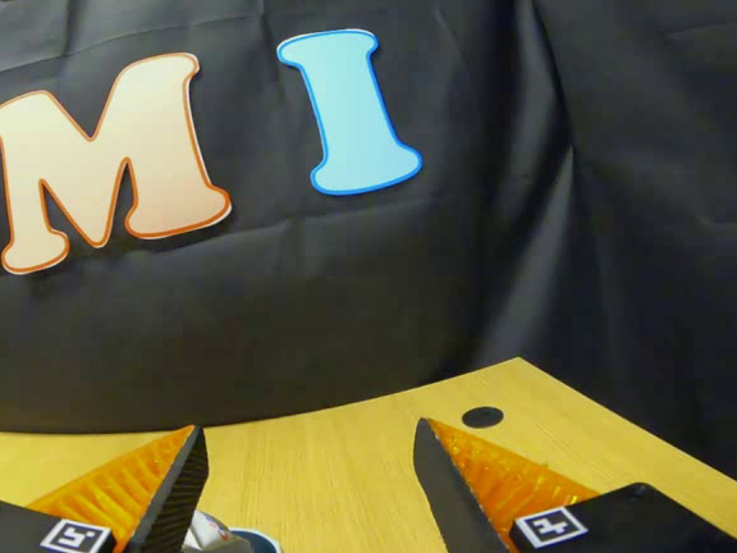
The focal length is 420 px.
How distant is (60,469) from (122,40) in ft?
2.545

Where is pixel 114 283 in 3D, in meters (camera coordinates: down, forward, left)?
(0.015, 0.505, 0.358)

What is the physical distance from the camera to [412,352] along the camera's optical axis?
64.2cm

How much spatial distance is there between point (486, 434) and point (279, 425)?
304 millimetres

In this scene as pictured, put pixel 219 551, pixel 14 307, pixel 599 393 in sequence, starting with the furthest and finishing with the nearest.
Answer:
pixel 599 393 → pixel 14 307 → pixel 219 551

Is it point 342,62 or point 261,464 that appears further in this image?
point 342,62

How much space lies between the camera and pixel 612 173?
2.041 ft

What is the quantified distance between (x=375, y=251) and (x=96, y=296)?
1.368 feet

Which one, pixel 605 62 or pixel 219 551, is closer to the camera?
pixel 219 551

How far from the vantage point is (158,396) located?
21.79 inches

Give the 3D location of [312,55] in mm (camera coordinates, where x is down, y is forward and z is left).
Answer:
(-382, 542, 73)

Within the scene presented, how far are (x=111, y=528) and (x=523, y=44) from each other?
87.5 centimetres

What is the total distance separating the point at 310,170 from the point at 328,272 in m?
0.164

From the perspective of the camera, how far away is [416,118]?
0.584m

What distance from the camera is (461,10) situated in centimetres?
58.9

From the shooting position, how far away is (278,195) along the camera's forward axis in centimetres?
55.0

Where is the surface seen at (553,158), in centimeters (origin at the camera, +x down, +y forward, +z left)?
(-23.2, 66.2, -34.1)

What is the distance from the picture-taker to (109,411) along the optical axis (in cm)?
53.7

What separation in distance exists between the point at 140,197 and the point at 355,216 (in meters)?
0.308

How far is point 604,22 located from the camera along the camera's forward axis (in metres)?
0.502

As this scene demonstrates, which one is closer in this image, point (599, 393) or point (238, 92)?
point (238, 92)

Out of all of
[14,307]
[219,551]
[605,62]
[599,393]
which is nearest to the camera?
[219,551]

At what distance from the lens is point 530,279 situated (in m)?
0.684
